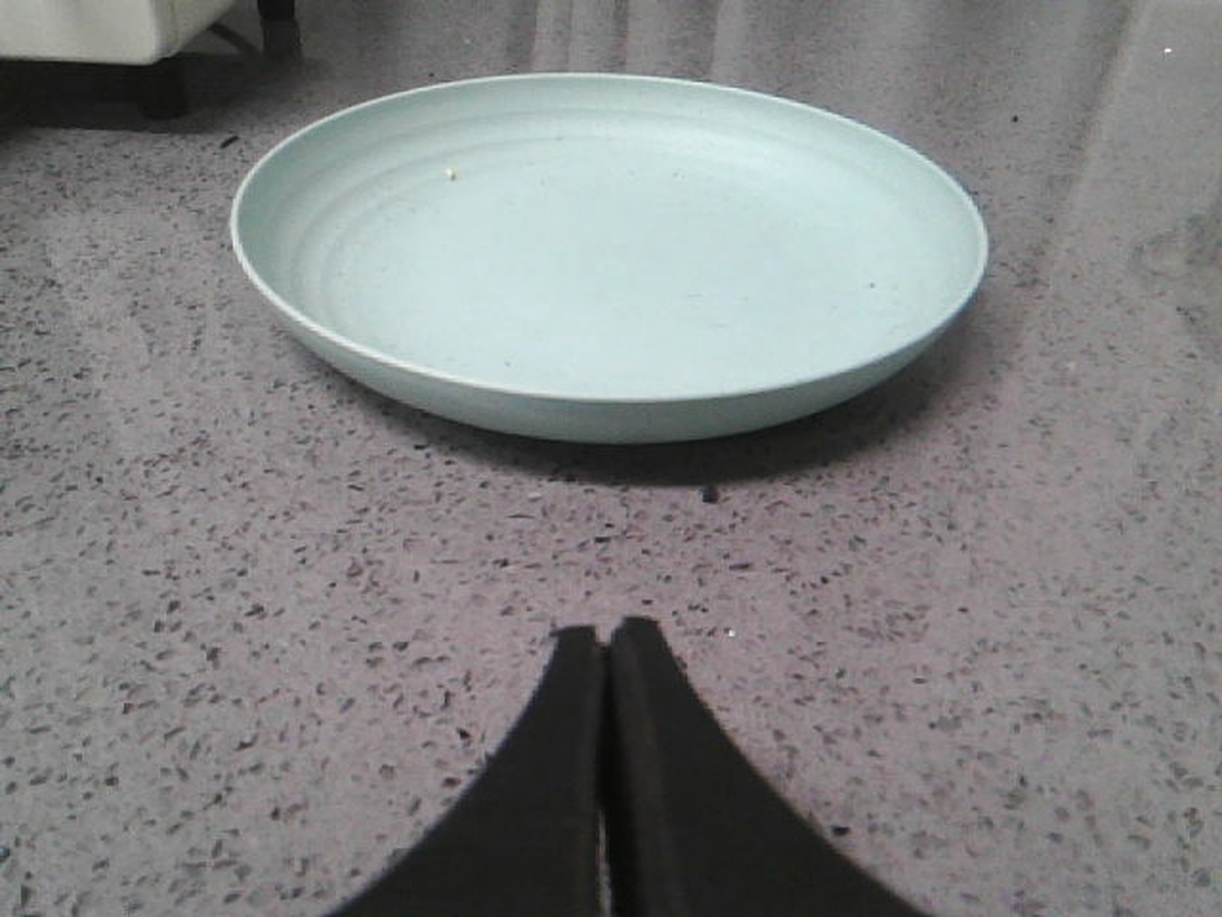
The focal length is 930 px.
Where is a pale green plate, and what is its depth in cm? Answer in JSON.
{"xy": [558, 256], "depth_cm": 28.0}
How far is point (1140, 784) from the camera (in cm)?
15.2
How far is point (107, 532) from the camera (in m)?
0.188
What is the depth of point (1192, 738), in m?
0.159
